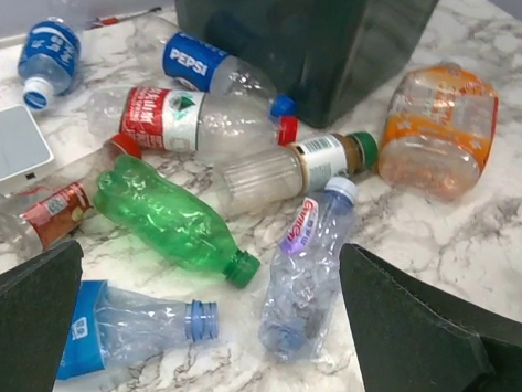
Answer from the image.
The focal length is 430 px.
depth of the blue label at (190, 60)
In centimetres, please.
50.7 cm.

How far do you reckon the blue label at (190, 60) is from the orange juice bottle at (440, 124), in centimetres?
28.3 cm.

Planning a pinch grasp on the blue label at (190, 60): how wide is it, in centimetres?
5.2 cm.

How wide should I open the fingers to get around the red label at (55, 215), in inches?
2.1 in.

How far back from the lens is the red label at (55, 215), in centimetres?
36.9 cm.

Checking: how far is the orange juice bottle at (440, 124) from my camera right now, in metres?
0.435 m.

